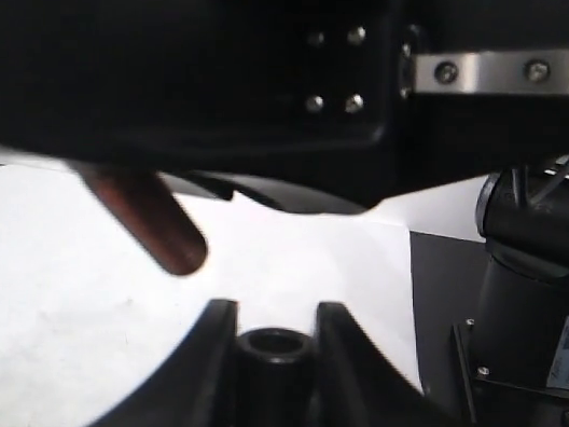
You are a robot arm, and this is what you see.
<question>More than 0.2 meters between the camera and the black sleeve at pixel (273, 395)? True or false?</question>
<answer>False</answer>
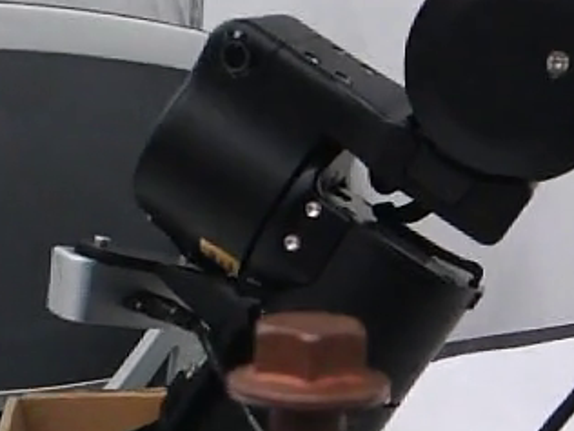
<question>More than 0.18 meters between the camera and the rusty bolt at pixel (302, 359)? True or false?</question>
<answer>False</answer>
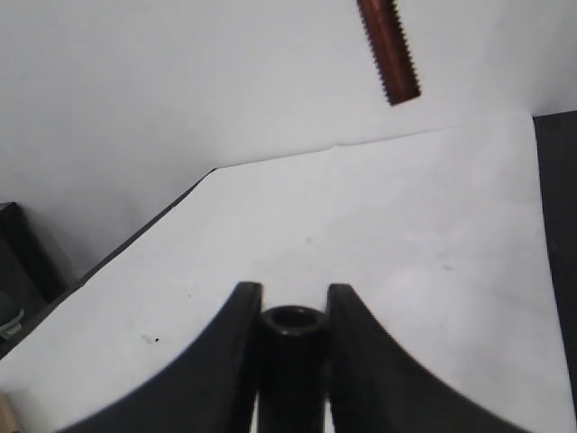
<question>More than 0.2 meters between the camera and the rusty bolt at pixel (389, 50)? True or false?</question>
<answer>False</answer>
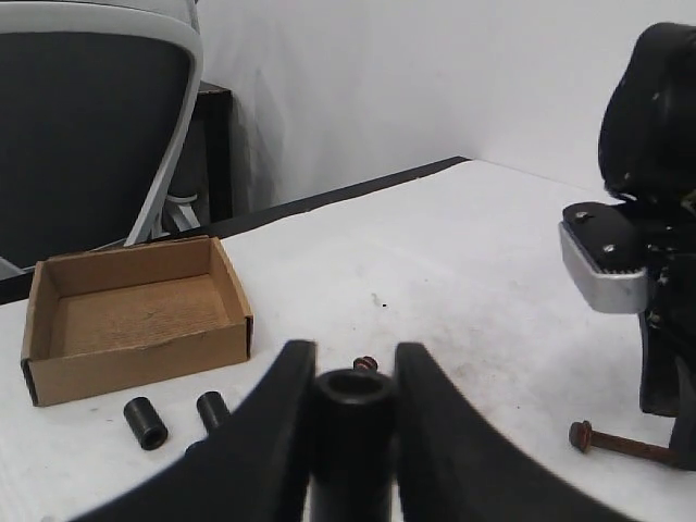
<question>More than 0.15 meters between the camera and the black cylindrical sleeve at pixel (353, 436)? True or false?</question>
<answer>False</answer>
